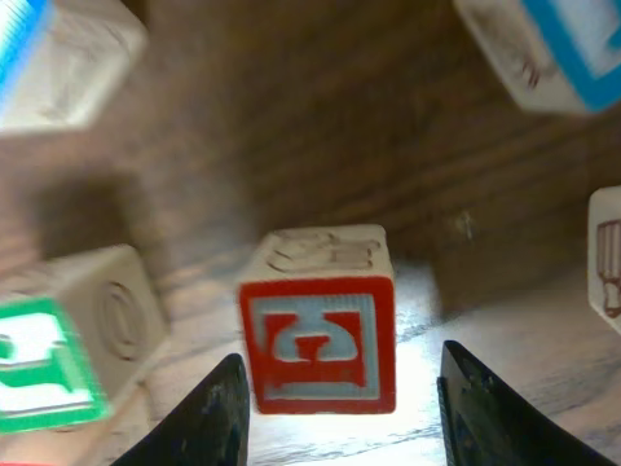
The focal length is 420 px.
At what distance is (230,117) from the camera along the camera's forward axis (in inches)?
3.93

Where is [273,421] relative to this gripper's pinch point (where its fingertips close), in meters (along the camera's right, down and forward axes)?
(-0.015, 0.021, 0.029)

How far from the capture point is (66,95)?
8.9 centimetres

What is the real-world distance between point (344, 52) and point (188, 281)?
0.070 metres

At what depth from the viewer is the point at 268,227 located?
10.6cm

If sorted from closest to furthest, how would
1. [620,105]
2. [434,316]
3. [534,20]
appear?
[534,20], [620,105], [434,316]

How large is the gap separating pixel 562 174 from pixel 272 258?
68mm

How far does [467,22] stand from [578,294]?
0.229 feet

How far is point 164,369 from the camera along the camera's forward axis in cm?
12.4

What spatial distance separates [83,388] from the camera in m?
0.091

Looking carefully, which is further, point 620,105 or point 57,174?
point 57,174

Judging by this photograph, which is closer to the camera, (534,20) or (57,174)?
(534,20)

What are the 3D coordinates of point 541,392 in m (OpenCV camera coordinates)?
(0.062, 0.043, 0.109)

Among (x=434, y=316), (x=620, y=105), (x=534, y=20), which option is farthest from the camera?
(x=434, y=316)

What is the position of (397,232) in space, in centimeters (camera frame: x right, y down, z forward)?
(2.1, 0.0, 10.2)

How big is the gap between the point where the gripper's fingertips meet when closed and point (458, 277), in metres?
0.041

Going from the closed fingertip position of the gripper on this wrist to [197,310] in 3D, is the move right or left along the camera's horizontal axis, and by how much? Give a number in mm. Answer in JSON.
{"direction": "left", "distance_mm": 35}

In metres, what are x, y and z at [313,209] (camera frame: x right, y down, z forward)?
(0.001, -0.006, 0.103)

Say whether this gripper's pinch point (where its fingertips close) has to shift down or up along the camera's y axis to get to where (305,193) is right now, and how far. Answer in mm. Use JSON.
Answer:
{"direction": "up", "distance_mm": 44}

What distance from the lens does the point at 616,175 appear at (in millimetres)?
91

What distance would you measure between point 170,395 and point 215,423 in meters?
0.062

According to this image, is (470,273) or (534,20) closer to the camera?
(534,20)

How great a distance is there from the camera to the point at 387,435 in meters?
0.120

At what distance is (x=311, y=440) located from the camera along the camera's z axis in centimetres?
12.4

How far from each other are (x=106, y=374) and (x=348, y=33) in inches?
3.59

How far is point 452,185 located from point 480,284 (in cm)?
2.6

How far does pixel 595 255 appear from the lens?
0.092 meters
